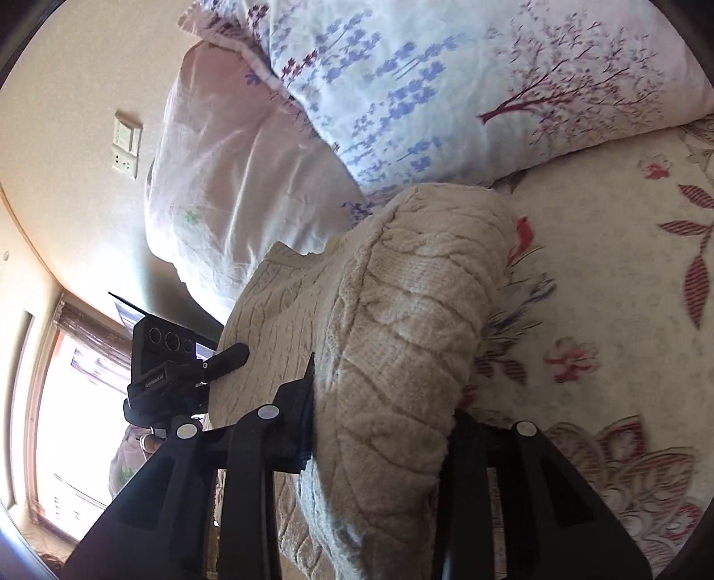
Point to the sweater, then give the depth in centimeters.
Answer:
(402,321), 8.2 centimeters

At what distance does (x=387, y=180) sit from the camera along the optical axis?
0.216 metres

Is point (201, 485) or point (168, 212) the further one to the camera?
point (168, 212)

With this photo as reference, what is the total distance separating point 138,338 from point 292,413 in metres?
0.252

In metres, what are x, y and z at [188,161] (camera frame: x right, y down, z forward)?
(-0.206, -0.157, 0.264)

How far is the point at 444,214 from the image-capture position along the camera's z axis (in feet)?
0.302

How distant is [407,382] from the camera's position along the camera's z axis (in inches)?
2.89

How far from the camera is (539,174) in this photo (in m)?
0.159

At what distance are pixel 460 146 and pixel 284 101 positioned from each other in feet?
0.627

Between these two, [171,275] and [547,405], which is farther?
[171,275]

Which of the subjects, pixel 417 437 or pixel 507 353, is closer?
pixel 417 437

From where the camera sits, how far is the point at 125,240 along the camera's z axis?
2.278 feet

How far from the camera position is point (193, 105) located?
21.8cm

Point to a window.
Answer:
(76, 424)

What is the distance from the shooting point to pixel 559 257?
5.14 inches

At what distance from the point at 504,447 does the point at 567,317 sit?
0.291 feet

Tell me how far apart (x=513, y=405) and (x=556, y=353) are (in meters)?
0.035

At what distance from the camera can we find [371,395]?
2.95 inches

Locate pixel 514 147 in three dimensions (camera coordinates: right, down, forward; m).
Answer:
(0.103, -0.093, 0.141)
